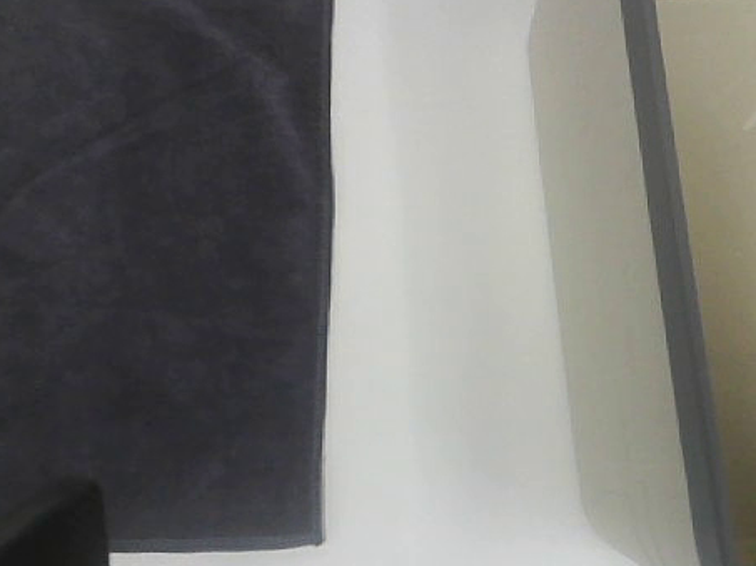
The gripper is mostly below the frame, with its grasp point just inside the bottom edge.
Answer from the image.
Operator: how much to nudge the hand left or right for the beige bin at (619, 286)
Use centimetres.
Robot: 7.9 to the right
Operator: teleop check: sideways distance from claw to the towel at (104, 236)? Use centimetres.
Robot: 17.4 to the left
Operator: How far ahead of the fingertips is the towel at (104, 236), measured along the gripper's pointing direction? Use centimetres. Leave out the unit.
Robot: 34.7
